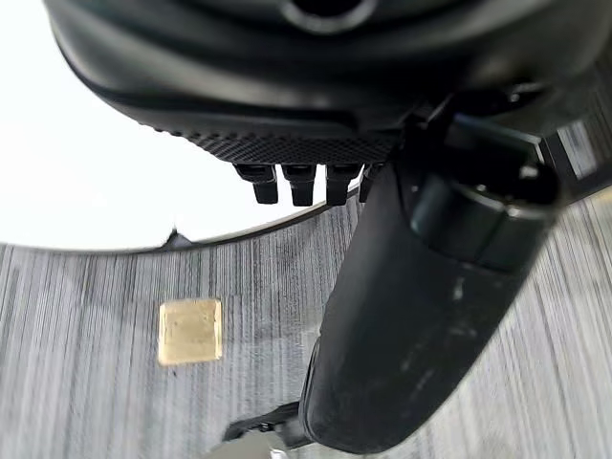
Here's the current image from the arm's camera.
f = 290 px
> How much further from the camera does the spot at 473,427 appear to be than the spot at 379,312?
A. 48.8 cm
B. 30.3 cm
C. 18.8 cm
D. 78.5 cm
A.
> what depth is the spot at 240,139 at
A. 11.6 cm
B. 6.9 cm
B.
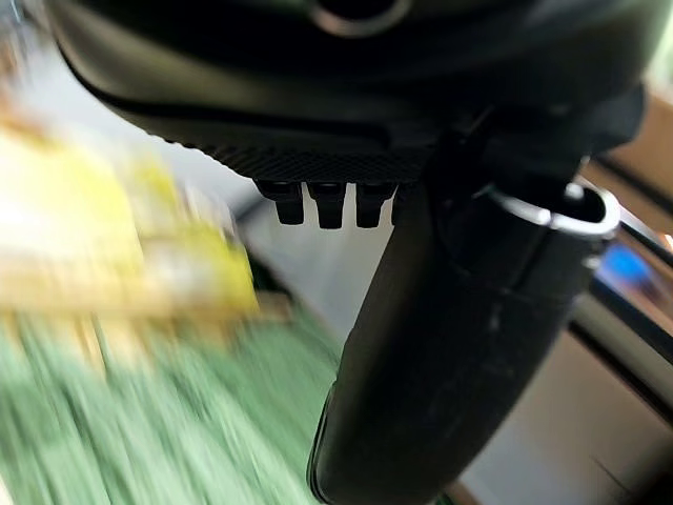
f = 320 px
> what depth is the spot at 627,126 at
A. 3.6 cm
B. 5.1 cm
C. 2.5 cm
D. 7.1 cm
B.
